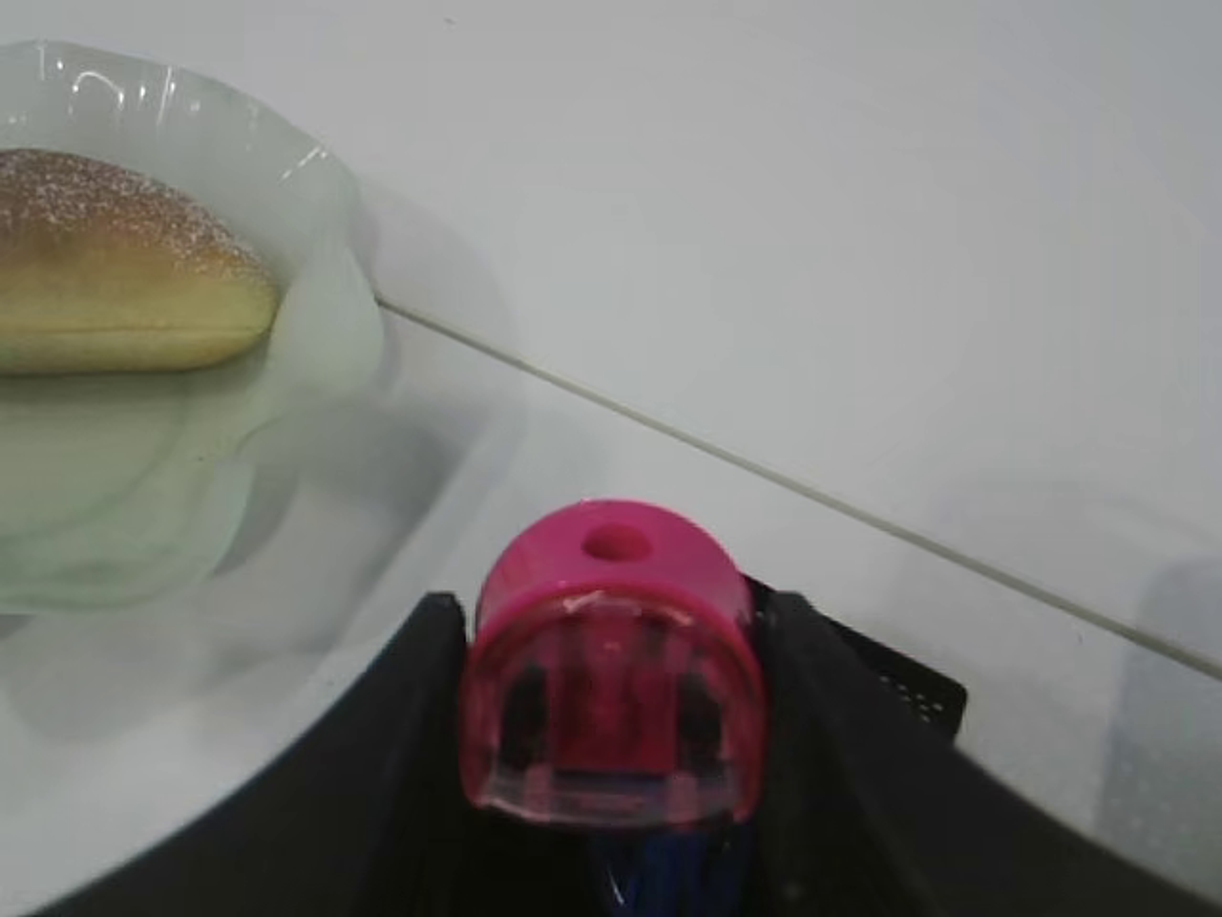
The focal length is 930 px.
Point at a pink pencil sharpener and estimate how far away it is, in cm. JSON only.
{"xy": [611, 669], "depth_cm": 10.7}
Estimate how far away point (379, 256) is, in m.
0.349
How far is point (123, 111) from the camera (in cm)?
31.3
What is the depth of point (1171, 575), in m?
0.300
